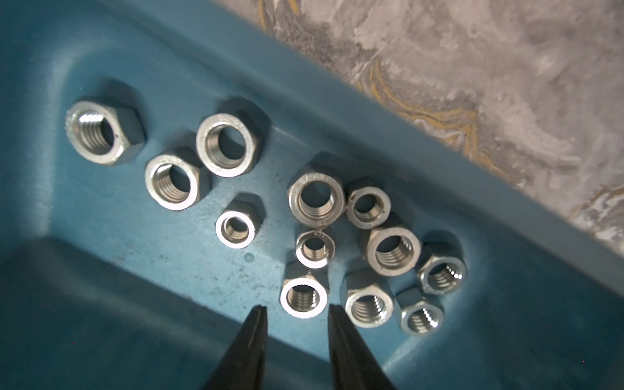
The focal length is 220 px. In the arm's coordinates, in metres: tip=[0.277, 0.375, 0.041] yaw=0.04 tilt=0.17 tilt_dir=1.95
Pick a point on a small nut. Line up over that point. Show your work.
Small nut: pixel (304, 294)
Spot straight below the gripper: (303, 279)
Offset right in the picture ≈ 0.001 m
Offset up in the picture ≈ -0.008 m
Picture right, in the arm's axes = (cos(yaw), sin(yaw)) = (cos(0.04), sin(0.04)) = (0.999, 0.040)
Picture up, in the arm's axes = (-sin(yaw), cos(yaw)) = (-0.040, 0.999)
Move = offset right × picture right + offset up × picture up = 0.001 × (0.999, 0.040) + (-0.008) × (-0.040, 0.999) = (0.001, -0.008) m
New position = tip + move = (0.277, 0.375) + (0.001, -0.008) = (0.278, 0.367) m
Length of the move = √(0.001² + (-0.008)²) = 0.008 m
Already lined up (within 0.02 m)? 0.008 < 0.02, so yes
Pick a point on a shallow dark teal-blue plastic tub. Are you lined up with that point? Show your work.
Shallow dark teal-blue plastic tub: pixel (128, 297)
Spot straight below the gripper: (303, 279)
Offset right in the picture ≈ -0.096 m
Offset up in the picture ≈ -0.011 m
Picture right, in the arm's axes = (cos(yaw), sin(yaw)) = (cos(0.04), sin(0.04)) = (0.999, 0.040)
Picture up, in the arm's axes = (-sin(yaw), cos(yaw)) = (-0.040, 0.999)
Move = offset right × picture right + offset up × picture up = -0.096 × (0.999, 0.040) + (-0.011) × (-0.040, 0.999) = (-0.095, -0.015) m
New position = tip + move = (0.277, 0.375) + (-0.095, -0.015) = (0.182, 0.360) m
Length of the move = √((-0.095)² + (-0.015)²) = 0.096 m
Lined up (within 0.02 m)? 0.096 ≥ 0.02, so no
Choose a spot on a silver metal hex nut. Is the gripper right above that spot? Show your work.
Silver metal hex nut: pixel (226, 167)
Spot straight below the gripper: (303, 279)
Offset right in the picture ≈ -0.033 m
Offset up in the picture ≈ 0.057 m
Picture right, in the arm's axes = (cos(yaw), sin(yaw)) = (cos(0.04), sin(0.04)) = (0.999, 0.040)
Picture up, in the arm's axes = (-sin(yaw), cos(yaw)) = (-0.040, 0.999)
Move = offset right × picture right + offset up × picture up = -0.033 × (0.999, 0.040) + 0.057 × (-0.040, 0.999) = (-0.035, 0.056) m
New position = tip + move = (0.277, 0.375) + (-0.035, 0.056) = (0.242, 0.431) m
Length of the move = √((-0.035)² + 0.056²) = 0.066 m
Lined up (within 0.02 m)? 0.066 ≥ 0.02, so no
